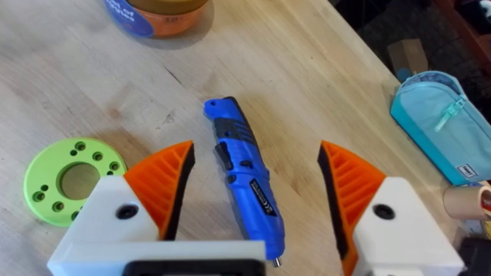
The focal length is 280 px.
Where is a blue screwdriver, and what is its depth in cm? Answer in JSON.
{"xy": [245, 180], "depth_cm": 32.9}
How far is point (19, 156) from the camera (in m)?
0.281
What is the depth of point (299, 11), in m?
0.458
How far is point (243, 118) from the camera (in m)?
0.355
